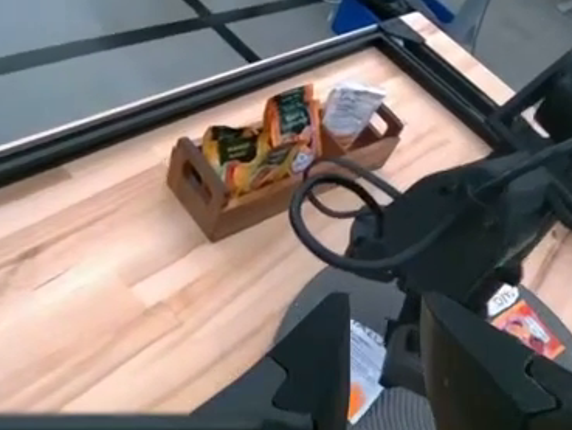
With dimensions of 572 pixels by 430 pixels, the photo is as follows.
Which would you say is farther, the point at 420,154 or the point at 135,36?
the point at 135,36

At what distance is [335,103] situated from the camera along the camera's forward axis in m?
0.524

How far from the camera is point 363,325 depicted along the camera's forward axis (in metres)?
0.449

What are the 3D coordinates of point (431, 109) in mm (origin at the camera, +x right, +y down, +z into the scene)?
(209, -151, 704)

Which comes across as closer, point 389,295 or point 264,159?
point 264,159

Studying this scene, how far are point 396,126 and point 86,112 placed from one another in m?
1.313

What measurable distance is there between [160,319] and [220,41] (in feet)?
6.088

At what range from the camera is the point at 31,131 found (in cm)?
152.7

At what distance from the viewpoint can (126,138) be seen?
19.75 inches

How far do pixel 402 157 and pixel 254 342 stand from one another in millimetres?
319

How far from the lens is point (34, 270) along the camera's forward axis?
39.7 cm

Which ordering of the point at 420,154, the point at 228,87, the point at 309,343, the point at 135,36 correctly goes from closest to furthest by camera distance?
1. the point at 309,343
2. the point at 228,87
3. the point at 420,154
4. the point at 135,36

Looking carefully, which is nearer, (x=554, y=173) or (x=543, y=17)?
(x=554, y=173)

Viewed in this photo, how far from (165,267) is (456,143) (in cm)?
43.7

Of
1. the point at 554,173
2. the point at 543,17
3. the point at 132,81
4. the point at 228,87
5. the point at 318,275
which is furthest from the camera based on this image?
the point at 543,17

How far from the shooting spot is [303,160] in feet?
1.702

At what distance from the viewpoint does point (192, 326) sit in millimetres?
406

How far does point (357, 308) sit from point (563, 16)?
13.287ft

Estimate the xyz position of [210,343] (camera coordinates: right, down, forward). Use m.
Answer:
(-0.059, 0.101, 0.400)

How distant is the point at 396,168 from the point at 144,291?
1.082 feet

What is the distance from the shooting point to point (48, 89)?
1.643 m

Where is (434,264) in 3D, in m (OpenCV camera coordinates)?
(0.080, 0.027, 0.262)

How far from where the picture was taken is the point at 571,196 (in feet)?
0.822
